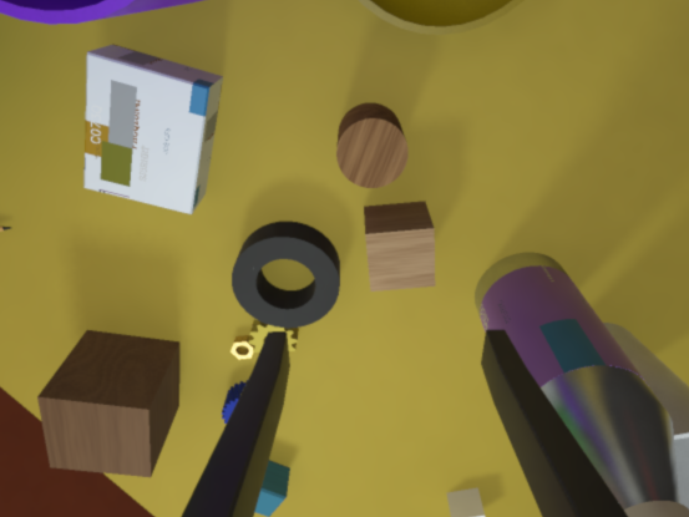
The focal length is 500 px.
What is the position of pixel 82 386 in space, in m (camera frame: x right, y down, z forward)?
(-0.139, 0.068, 0.269)

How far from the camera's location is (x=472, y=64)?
22.9cm

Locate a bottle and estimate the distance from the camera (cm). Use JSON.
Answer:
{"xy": [594, 395], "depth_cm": 18.4}

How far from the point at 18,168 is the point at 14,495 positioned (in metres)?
0.53

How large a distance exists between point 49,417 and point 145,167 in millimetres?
147

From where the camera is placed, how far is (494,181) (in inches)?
10.11

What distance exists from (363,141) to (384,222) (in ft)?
0.15

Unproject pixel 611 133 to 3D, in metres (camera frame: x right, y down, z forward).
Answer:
(0.133, -0.062, 0.244)

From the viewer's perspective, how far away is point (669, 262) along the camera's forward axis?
28.0cm

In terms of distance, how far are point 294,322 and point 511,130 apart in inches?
6.02

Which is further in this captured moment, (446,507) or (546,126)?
(446,507)

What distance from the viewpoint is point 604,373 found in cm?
19.2

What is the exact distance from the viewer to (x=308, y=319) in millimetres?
278

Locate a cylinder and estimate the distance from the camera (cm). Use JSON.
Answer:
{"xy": [371, 146], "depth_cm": 21.7}

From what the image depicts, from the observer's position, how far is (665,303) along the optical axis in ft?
0.96

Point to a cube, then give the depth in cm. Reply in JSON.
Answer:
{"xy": [111, 404], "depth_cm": 26.2}

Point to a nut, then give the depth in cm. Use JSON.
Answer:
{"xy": [239, 350], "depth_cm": 31.1}

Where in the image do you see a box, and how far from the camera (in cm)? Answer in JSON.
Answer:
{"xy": [148, 127], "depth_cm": 21.8}

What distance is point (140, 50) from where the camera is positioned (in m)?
0.23

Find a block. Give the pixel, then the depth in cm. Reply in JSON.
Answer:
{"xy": [400, 246], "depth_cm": 23.9}

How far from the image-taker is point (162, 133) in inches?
8.63
